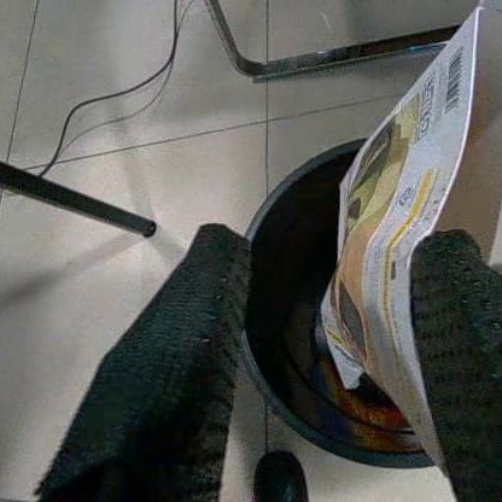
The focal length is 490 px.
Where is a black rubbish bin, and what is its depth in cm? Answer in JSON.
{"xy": [286, 239], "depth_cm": 44.5}
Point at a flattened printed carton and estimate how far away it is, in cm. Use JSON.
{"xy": [406, 208], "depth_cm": 13.7}
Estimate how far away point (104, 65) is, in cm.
89.3
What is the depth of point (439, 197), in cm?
11.8
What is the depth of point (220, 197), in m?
0.73
